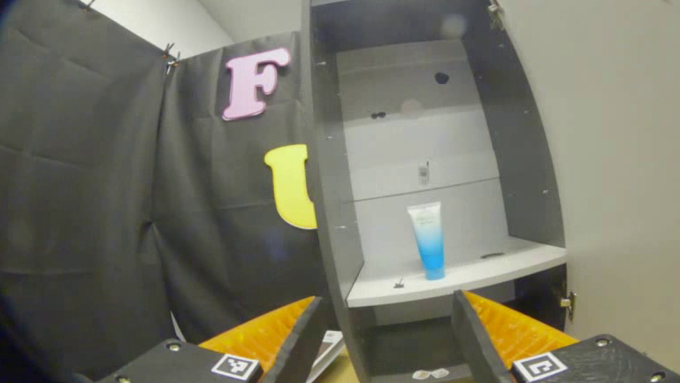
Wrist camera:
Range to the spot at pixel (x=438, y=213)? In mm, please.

~420 mm.

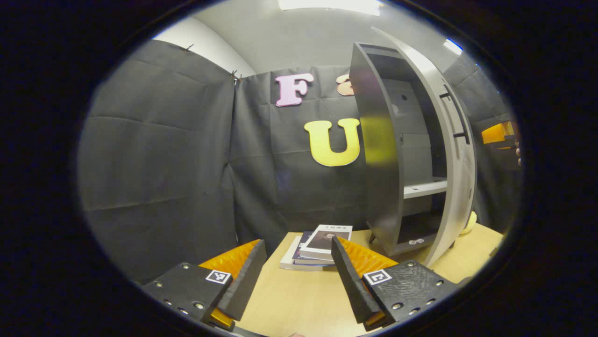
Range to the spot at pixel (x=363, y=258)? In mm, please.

~97 mm.

